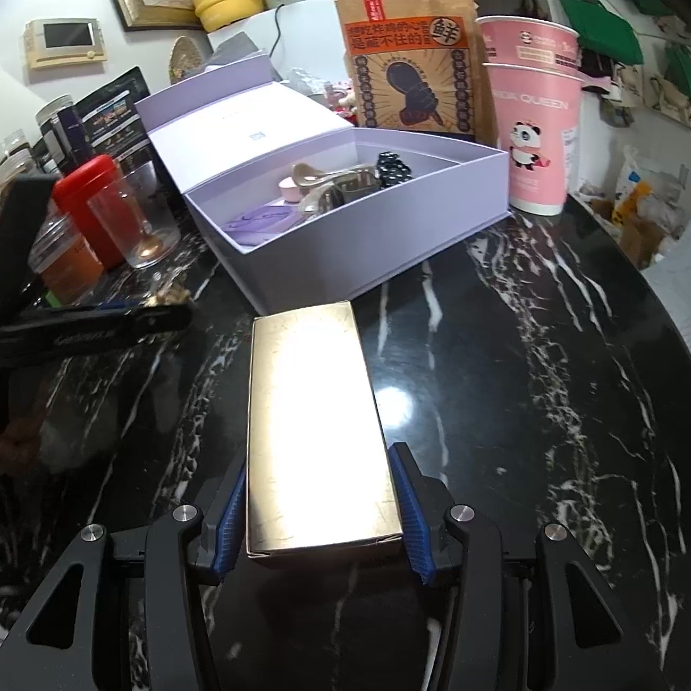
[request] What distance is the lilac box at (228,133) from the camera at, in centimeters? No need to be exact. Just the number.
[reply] 33
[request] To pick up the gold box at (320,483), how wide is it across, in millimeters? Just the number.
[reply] 44
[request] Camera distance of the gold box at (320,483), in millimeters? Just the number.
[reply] 92
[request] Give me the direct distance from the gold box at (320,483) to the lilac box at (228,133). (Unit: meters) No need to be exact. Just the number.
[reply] 0.42
